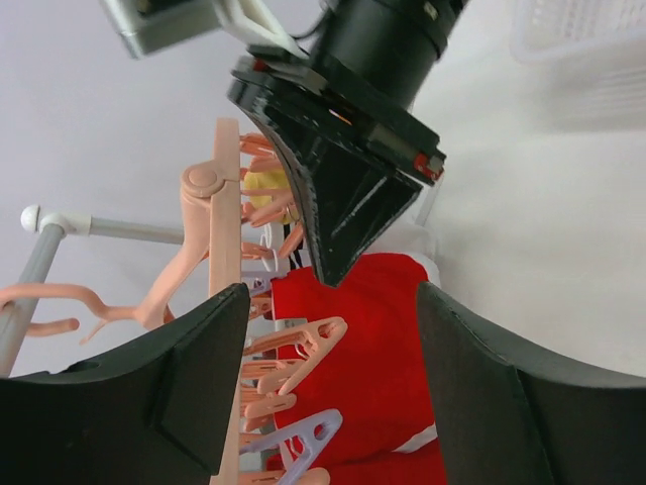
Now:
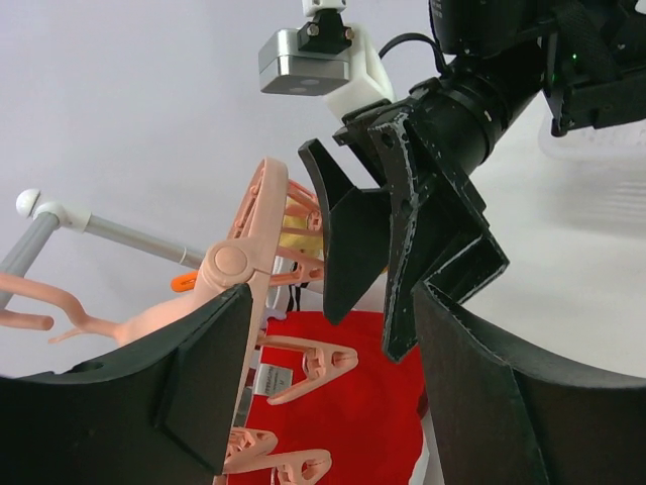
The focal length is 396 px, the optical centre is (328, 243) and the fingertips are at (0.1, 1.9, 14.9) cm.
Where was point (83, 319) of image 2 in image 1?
[103, 309]
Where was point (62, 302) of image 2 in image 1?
[81, 296]
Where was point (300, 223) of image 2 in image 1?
[273, 182]
